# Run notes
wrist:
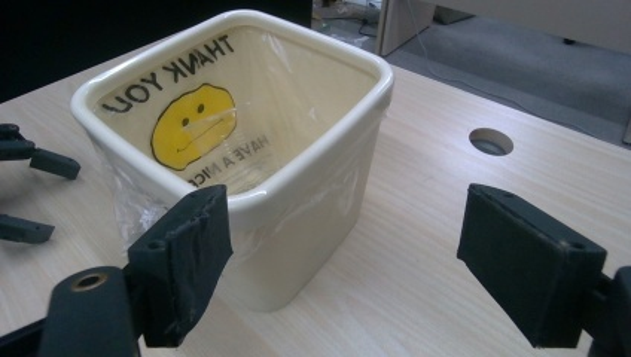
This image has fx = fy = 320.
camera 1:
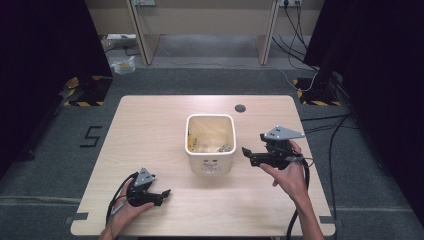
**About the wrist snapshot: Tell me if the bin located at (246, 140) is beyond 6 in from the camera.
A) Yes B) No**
A) Yes

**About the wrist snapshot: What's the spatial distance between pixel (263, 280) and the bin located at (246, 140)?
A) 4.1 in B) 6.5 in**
B) 6.5 in

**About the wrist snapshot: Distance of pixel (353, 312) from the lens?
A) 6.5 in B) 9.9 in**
B) 9.9 in

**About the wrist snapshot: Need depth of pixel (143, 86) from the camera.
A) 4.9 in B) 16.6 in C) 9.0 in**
C) 9.0 in

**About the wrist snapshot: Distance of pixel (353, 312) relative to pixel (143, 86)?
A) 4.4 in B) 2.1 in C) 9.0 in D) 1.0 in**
C) 9.0 in

